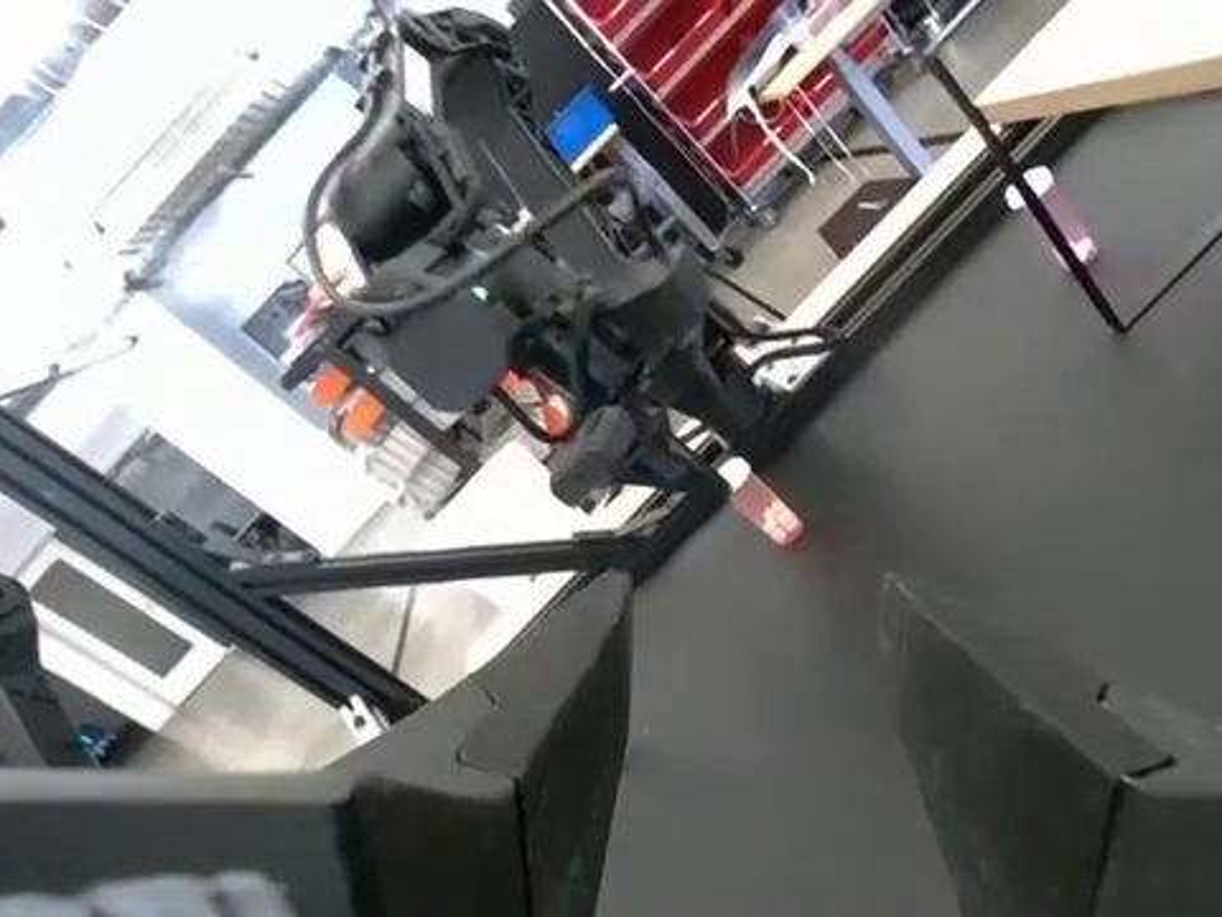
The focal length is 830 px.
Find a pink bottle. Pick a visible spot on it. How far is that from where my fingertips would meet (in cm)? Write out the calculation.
Where the fingertips would meet: at (755, 603), depth ≈ 10.9 cm
Pink bottle: at (754, 497), depth ≈ 51.4 cm
Forward = object depth − fingertip depth = 51.4 − 10.9 = 40.5 cm
Right of the fingertips ≈ 3.9 cm
Down from the fingertips ≈ 0.3 cm
Total distance = √(forward² + right² + down²) = √(40.5² + 3.9² + 0.3²) = 40.7 cm
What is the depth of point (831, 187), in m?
3.83
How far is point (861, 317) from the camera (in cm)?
63.0
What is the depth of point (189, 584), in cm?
56.5
